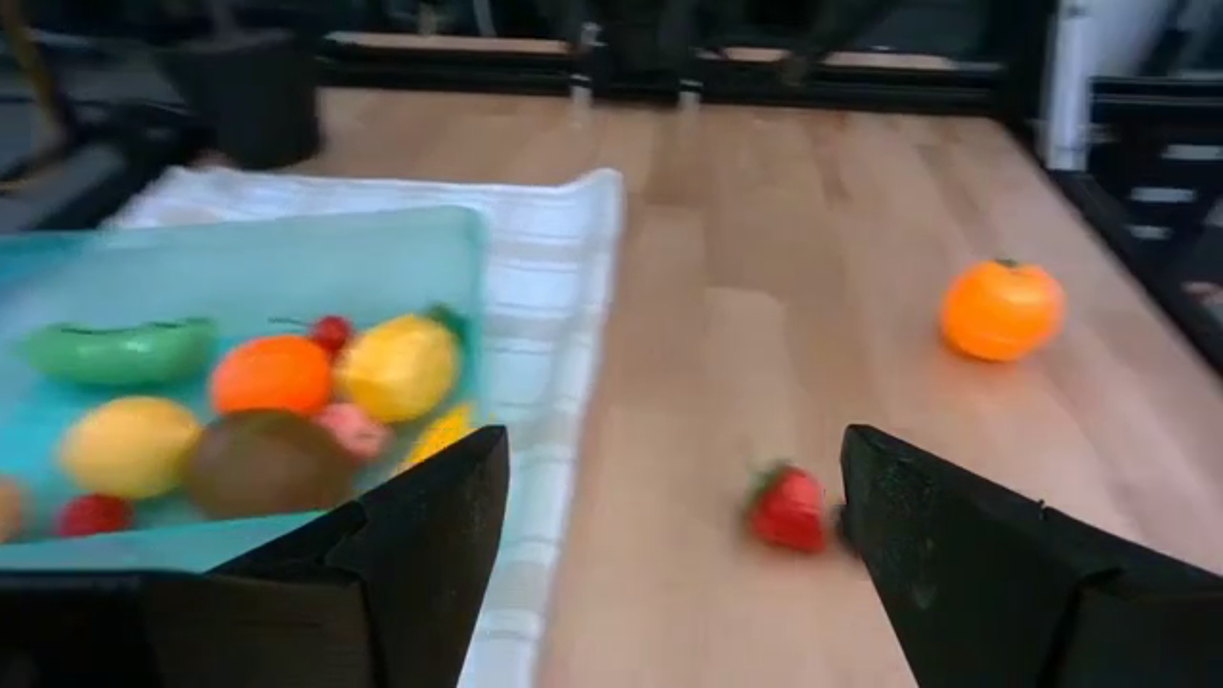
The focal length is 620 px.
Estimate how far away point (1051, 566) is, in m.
0.060
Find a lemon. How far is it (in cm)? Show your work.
Position in the image: (398, 364)
Edges: (361, 407), (445, 324)
Size in the image = √((445 − 361)² + (407 − 324)²) = 118 px
Physical size ≈ 5.4 cm
Distance = focal length × physical size ÷ size in the image = 620 × 5.4 ÷ 118 = 28.4 cm
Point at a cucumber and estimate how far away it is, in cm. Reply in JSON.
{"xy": [107, 354], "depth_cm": 30.0}
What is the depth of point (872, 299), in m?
0.387
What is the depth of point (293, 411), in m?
0.277
